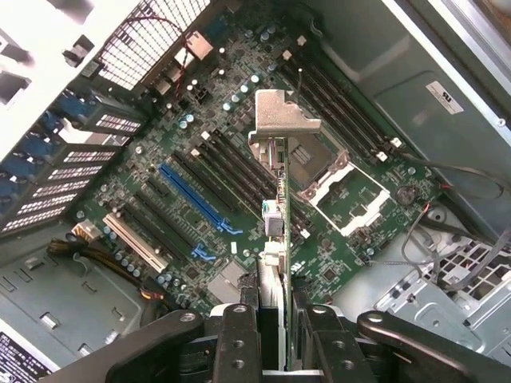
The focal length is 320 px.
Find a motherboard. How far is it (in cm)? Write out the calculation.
Pixel: (176, 207)
Edges: (163, 97), (349, 279)
Span in the image = sqrt((349 - 163)**2 + (279 - 97)**2) = 260 px
Actual span ~ 28.9 cm
Depth = focal length * actual span / span in the image = 320 * 28.9 / 260 = 35.6 cm
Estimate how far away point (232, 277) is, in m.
0.35
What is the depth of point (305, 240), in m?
0.35
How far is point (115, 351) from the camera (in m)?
0.08
